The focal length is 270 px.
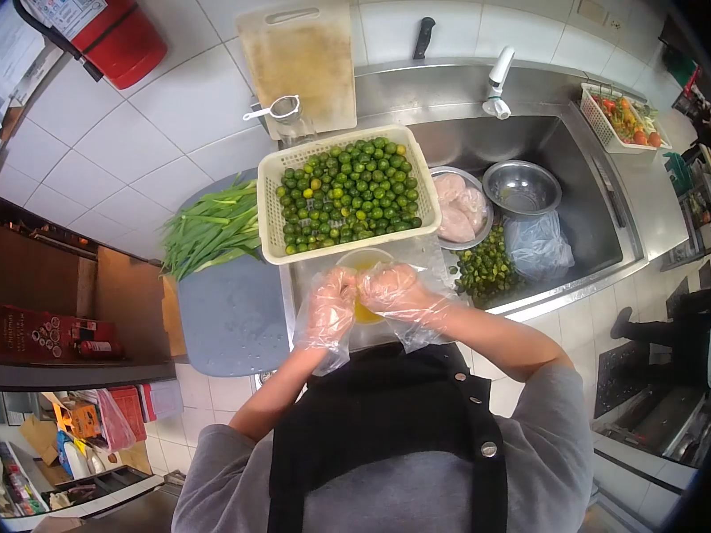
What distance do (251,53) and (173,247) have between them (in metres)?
0.64

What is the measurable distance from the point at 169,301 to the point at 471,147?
1.82 meters

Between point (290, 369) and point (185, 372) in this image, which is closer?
point (290, 369)

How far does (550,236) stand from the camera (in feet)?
2.75

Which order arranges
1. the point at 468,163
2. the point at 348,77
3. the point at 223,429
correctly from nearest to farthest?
the point at 223,429
the point at 348,77
the point at 468,163

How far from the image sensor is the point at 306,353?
1.200 feet

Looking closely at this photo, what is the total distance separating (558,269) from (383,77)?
86.2 cm

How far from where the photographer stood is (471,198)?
856mm

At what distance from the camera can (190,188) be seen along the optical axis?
0.97 m

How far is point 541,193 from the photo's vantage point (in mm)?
826

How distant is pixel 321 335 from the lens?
36.6 centimetres

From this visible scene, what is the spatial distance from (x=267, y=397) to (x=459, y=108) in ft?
2.81

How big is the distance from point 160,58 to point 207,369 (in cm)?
80.0

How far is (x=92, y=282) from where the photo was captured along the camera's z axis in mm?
1573

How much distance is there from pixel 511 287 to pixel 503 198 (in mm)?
338

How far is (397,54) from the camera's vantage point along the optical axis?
1.702 feet

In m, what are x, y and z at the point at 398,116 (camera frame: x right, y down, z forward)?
(0.131, -0.425, 0.690)

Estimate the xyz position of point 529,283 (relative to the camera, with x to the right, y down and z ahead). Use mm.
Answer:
(633, 63, 843)

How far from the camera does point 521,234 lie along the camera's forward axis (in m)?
0.85

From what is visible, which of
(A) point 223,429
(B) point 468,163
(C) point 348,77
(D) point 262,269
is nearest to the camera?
(A) point 223,429

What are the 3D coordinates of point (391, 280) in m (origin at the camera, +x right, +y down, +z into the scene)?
(0.051, 0.019, 0.390)

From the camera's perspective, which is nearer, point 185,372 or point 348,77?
point 348,77
